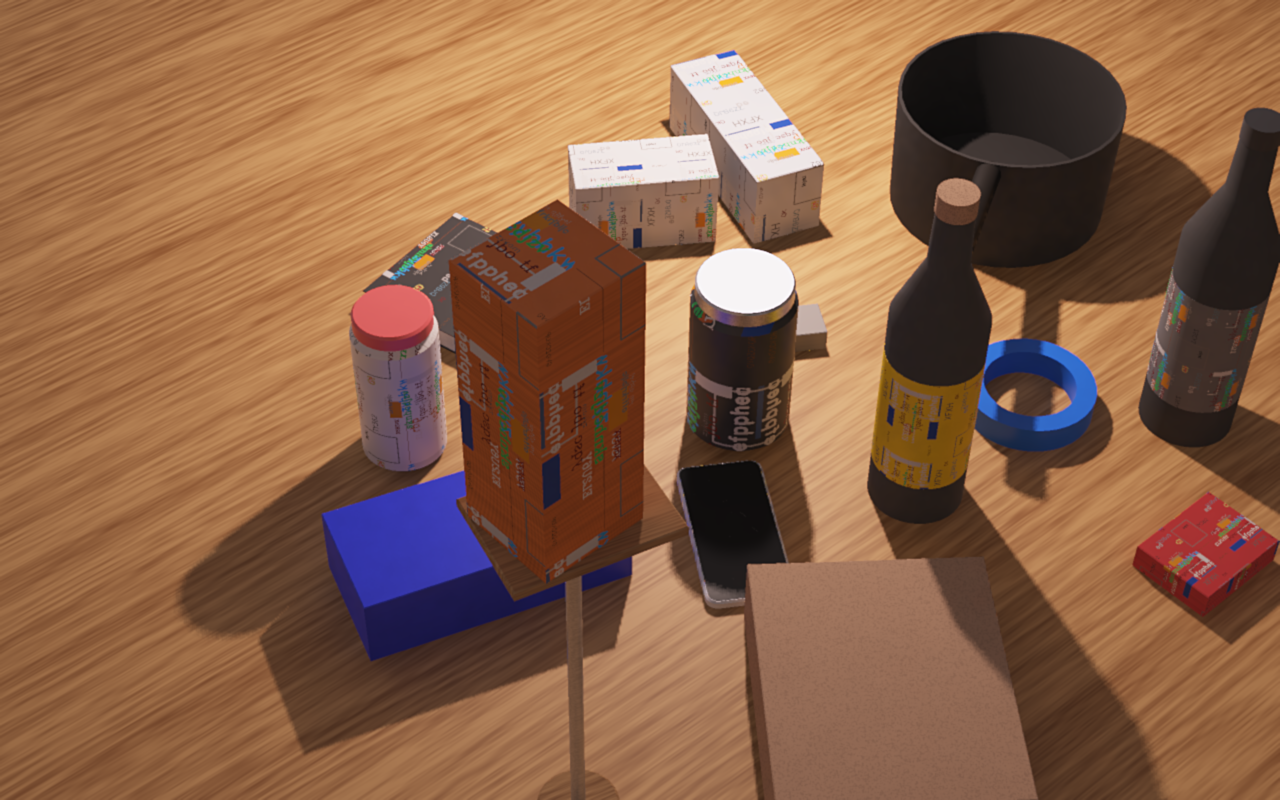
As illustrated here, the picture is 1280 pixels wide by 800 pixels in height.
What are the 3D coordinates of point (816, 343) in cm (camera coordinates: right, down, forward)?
(14.9, -4.8, 175.8)

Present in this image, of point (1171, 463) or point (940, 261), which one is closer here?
point (940, 261)

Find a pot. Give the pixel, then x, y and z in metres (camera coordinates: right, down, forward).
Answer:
(1012, 124), at (0.352, -0.260, 1.963)

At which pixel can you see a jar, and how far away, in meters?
(398, 377), 1.579 meters

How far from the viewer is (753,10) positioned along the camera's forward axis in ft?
6.964

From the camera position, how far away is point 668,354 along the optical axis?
1.759m

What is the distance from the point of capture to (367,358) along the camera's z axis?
1.572m

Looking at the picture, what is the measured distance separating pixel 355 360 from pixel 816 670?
429mm

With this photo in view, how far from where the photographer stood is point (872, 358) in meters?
1.757

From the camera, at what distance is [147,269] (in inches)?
72.07

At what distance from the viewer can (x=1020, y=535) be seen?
1.616 metres

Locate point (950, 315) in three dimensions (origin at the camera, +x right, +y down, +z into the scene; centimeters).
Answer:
(22.1, -6.0, 148.4)

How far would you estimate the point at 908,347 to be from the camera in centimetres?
150.4

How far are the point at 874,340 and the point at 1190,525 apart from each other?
0.321 meters

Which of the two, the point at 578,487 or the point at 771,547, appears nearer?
the point at 578,487

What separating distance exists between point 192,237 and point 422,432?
36.9 centimetres

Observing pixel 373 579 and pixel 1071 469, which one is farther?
pixel 1071 469

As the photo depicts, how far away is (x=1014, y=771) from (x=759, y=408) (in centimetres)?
38.3

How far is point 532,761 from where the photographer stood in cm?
146.2
